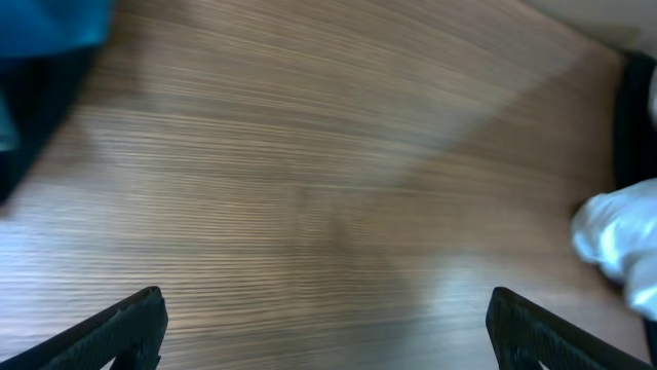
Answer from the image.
- distance camera the white garment at (614, 221)
Tell me briefly.
- 37.3 cm, roughly.
- Is the white garment at (614, 221) left or right of the robot hand? Tell me briefly.
- Confirmed: right.
